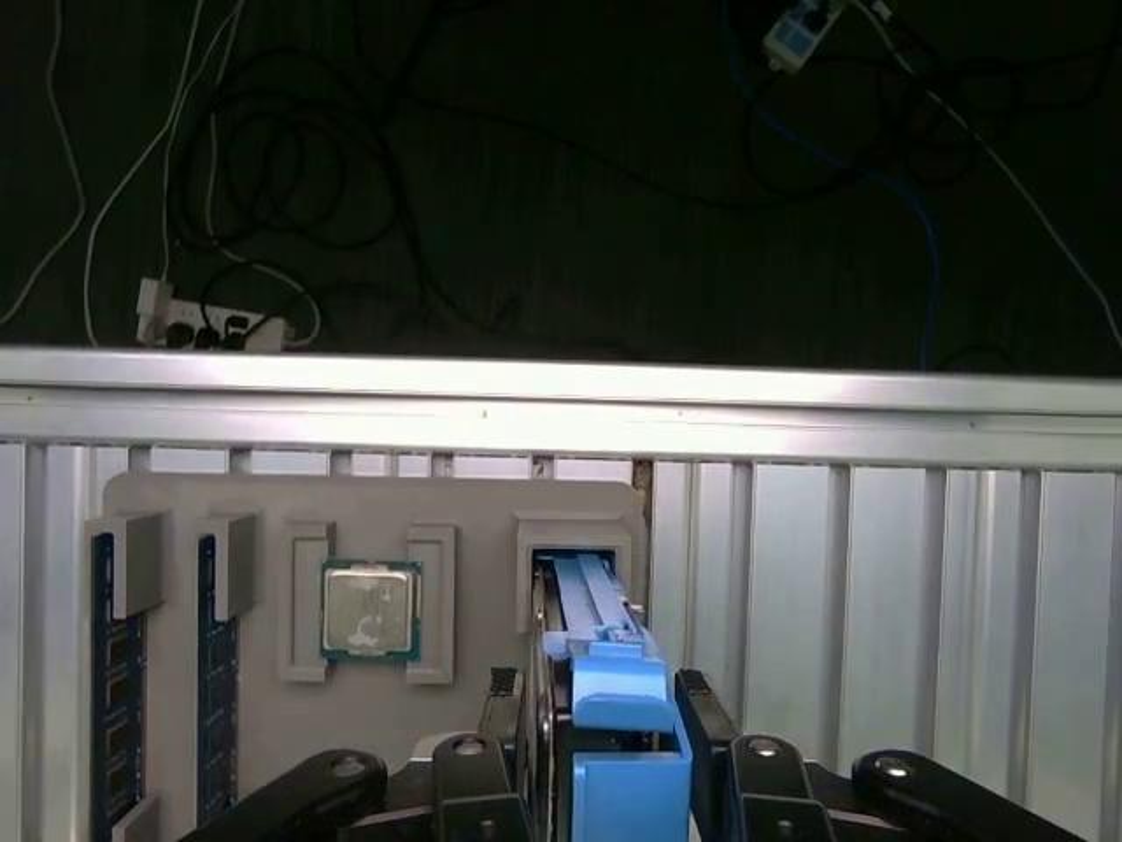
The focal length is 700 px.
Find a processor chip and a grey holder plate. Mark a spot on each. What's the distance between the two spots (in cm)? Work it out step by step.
Processor chip: at (369, 613), depth: about 25.3 cm
Grey holder plate: at (265, 511), depth: about 26.2 cm
Offset in the image plane: about 5.5 cm
Depth offset = 26.2 - 25.3 = 0.9 cm
Straight-line distance = sqrt(offset in the image plane^2 + depth offset^2) = sqrt(5.5^2 + 0.9^2) = 5.6 cm
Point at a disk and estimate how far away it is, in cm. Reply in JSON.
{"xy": [603, 677], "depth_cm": 13.1}
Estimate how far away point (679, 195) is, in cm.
110.1
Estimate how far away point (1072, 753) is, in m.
0.28
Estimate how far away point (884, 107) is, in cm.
110.2
